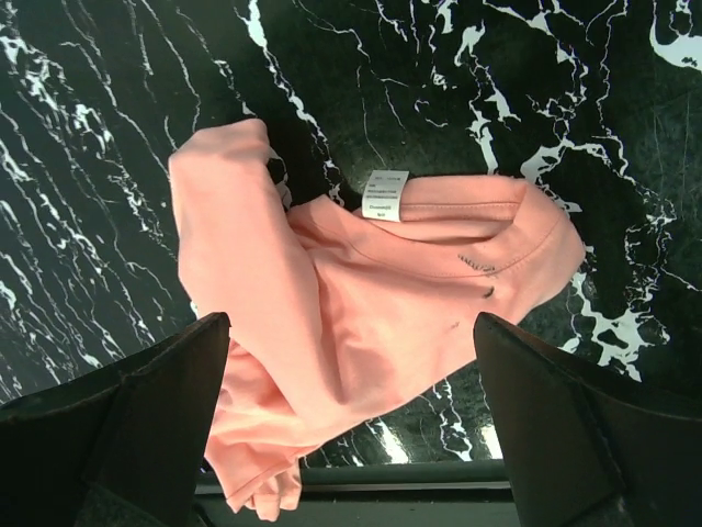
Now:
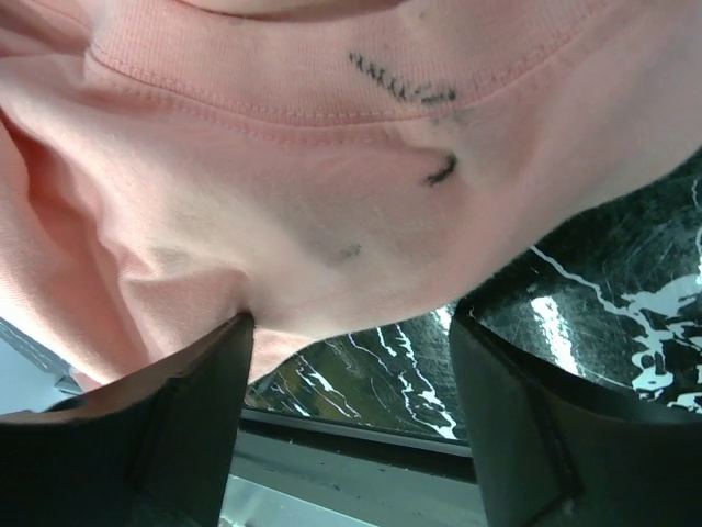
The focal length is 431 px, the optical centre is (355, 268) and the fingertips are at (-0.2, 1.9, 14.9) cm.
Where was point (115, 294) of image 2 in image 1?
[338, 353]
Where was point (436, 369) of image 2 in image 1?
[463, 405]
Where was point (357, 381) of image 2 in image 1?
[409, 424]
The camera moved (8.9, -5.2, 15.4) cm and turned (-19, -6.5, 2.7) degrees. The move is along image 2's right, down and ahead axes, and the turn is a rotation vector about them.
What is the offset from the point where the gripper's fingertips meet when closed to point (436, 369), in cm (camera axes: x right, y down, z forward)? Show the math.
In image 1: (463, 405)
Lens distortion: small
Without the rotation = (463, 405) rotated by (19, 6.5, -2.7) degrees = (514, 253)
Parallax in y = 253 - 369 = -116 px
Pixels from centre = 253 - 268 = -15 px
Depth = (focal length × move down - pixels from centre × move ahead) / parallax = (431 × (-5.2) - (-15) × 15.4) / (-116) = (-2241.2 - (-231)) / (-116) = -2010.2 / (-116) = 17.3 cm
Right of the camera = (x - centre x) × depth / focal length = (436 - 355) × 17.3 / 431 = 3.3 cm
Down from the camera = (y - centre y) × depth / focal length = (369 - 268) × 17.3 / 431 = 4.1 cm
From the fingertips = (right, down, depth) - fingertips = (3.3, 4.1, 17.3) - (-0.2, 1.9, 14.9) = (3.5, 2.2, 2.4) cm
Would the fingertips close on that exact spot? no
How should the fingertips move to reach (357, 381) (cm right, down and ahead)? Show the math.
In image 1: (409, 424)
Lens distortion: small
Without the rotation = (409, 424) rotated by (19, 6.5, -2.7) degrees = (459, 273)
Parallax in y = 273 - 381 = -108 px
Pixels from centre = 273 - 268 = 5 px
Depth = (focal length × move down - pixels from centre × move ahead) / parallax = (431 × (-5.2) - 5 × 15.4) / (-108) = (-2241.2 - 77) / (-108) = -2318.2 / (-108) = 21.5 cm
Right of the camera = (x - centre x) × depth / focal length = (357 - 355) × 21.5 / 431 = 0.1 cm
Down from the camera = (y - centre y) × depth / focal length = (381 - 268) × 21.5 / 431 = 5.6 cm
From the fingertips = (right, down, depth) - fingertips = (0.1, 5.6, 21.5) - (-0.2, 1.9, 14.9) = (0.3, 3.7, 6.6) cm
Would the fingertips close on that exact spot? no
